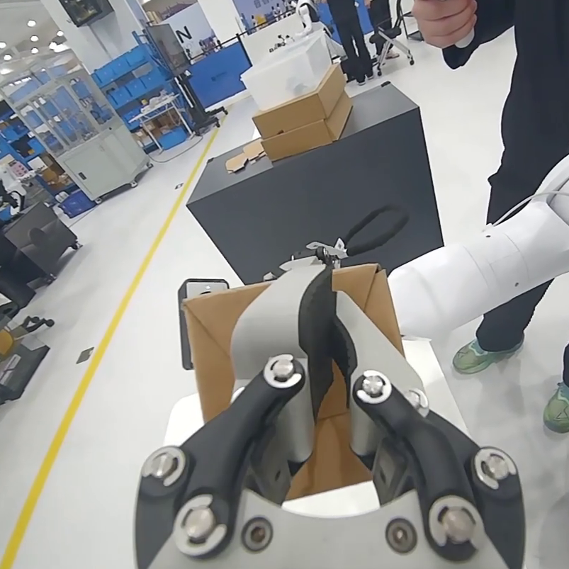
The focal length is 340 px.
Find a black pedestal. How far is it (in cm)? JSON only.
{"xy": [261, 214], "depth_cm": 104.4}
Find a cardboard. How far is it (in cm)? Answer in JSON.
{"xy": [317, 105], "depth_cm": 86.5}
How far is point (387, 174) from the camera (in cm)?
99.0
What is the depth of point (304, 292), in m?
0.106
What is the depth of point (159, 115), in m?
5.241
